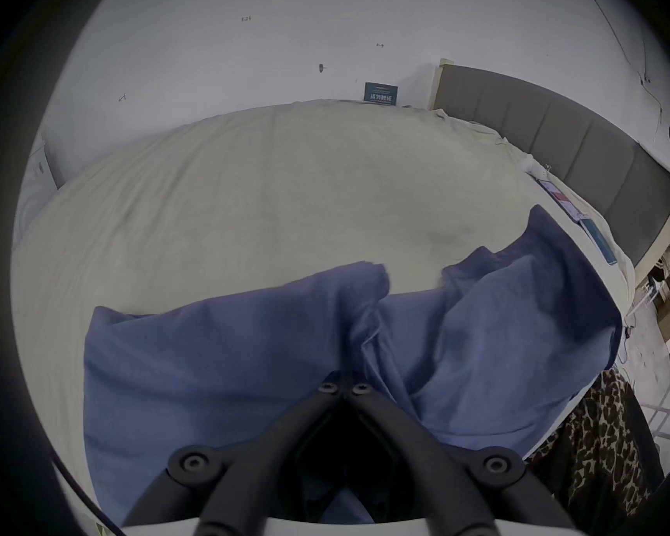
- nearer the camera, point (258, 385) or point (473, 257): point (258, 385)
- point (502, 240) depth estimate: 21 centimetres
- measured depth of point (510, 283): 14 centimetres
